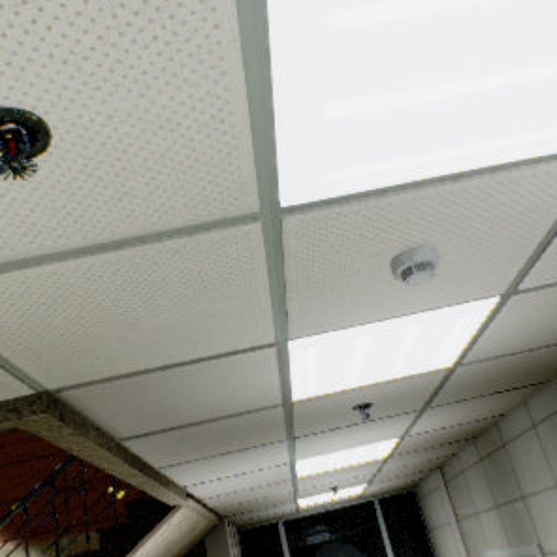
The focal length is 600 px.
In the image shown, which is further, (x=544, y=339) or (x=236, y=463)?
(x=236, y=463)

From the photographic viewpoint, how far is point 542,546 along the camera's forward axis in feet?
17.1

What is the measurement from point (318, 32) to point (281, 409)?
8.81ft

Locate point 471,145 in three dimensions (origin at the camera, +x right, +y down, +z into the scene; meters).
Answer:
(0.50, -0.34, 1.57)

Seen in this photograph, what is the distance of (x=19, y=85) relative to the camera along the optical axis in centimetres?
111

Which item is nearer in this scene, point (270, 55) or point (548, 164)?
point (270, 55)

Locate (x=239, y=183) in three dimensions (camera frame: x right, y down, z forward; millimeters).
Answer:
(-95, -232, 1503)

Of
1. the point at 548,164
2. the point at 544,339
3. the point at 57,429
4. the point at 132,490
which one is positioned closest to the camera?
the point at 548,164

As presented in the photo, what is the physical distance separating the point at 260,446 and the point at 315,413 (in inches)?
30.5

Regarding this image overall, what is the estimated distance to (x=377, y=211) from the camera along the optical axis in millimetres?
1761

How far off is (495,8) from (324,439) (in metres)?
3.87

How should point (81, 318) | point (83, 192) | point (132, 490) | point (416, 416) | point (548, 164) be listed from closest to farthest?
point (83, 192) → point (548, 164) → point (81, 318) → point (416, 416) → point (132, 490)

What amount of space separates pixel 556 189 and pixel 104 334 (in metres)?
1.56

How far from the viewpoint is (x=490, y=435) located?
596 cm

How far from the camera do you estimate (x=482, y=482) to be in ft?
21.2

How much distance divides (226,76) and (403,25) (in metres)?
0.35

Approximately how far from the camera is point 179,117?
1262 mm

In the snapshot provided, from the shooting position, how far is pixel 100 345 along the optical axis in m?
2.18

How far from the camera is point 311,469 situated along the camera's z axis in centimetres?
582

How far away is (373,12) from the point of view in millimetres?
1129

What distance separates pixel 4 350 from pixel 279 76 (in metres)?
1.41

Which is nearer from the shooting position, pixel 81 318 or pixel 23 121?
pixel 23 121

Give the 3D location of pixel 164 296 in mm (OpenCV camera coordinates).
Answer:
(-368, 62, 1949)
